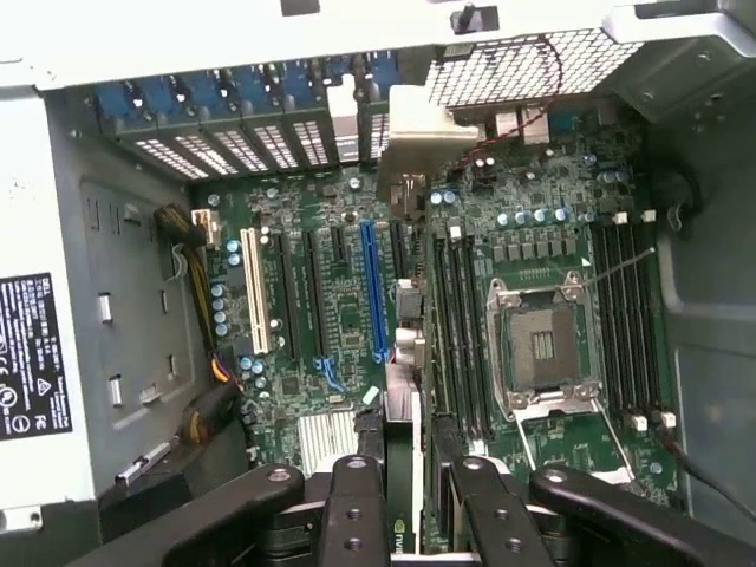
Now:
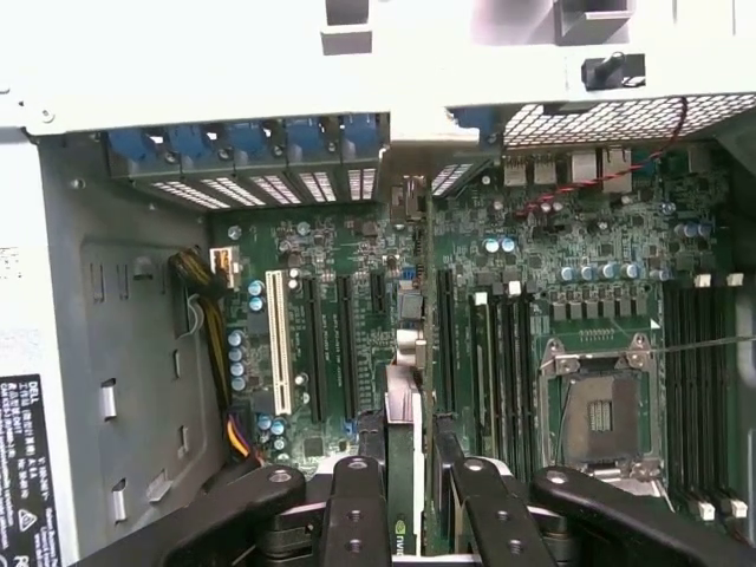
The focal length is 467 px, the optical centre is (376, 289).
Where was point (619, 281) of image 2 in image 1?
[551, 225]
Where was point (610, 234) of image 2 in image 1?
[540, 184]
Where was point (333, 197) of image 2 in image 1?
[294, 162]
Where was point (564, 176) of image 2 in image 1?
[493, 135]
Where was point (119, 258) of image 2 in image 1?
[112, 199]
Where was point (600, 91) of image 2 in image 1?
[465, 35]
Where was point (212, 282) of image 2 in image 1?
[190, 230]
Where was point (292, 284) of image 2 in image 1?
[264, 239]
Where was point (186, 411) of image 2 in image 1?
[174, 344]
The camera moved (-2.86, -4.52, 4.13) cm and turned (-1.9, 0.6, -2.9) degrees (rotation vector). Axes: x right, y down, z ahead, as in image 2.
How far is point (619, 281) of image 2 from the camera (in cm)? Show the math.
Match in image 1: (551, 225)
Lens distortion: small
Corrected for the turn = (551, 225) rotated by (1.9, -0.6, 2.9) degrees = (550, 218)
Shift in x = 550 - 619 = -69 px
Pixels from centre = 550 - 376 = 174 px
Depth = (focal length · move right - pixels from centre · move ahead) / shift = (467 · (-2.86) - 174 · 4.13) / (-69) = (-1335.62 - 718.62) / (-69) = -2054.24 / (-69) = 29.8 cm
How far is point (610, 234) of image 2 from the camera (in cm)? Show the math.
Match in image 1: (540, 184)
Lens distortion: small
Corrected for the turn = (540, 184) rotated by (1.9, -0.6, 2.9) degrees = (541, 176)
Shift in x = 541 - 610 = -69 px
Pixels from centre = 541 - 376 = 165 px
Depth = (focal length · move right - pixels from centre · move ahead) / shift = (467 · (-2.86) - 165 · 4.13) / (-69) = (-1335.62 - 681.45) / (-69) = -2017.07 / (-69) = 29.2 cm
